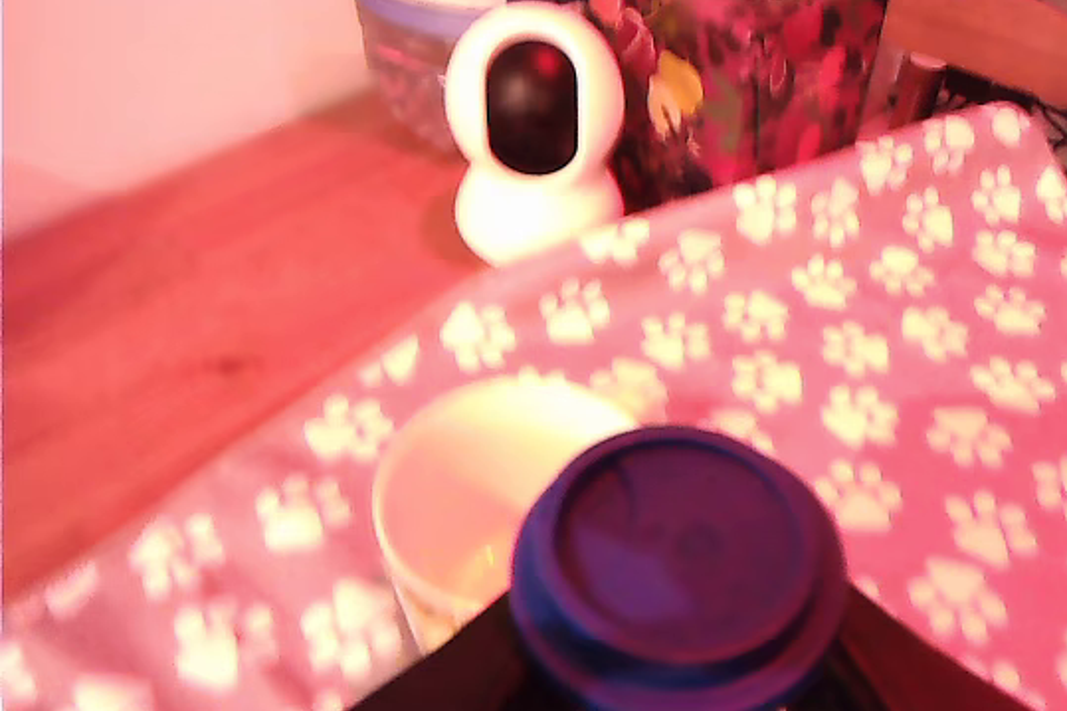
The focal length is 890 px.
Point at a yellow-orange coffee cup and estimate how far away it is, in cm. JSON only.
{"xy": [426, 454], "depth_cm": 27.2}
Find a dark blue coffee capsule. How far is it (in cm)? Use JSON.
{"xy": [678, 573], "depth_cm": 8.4}
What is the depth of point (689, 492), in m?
0.091
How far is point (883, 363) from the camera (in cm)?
40.8
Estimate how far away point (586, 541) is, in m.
0.087
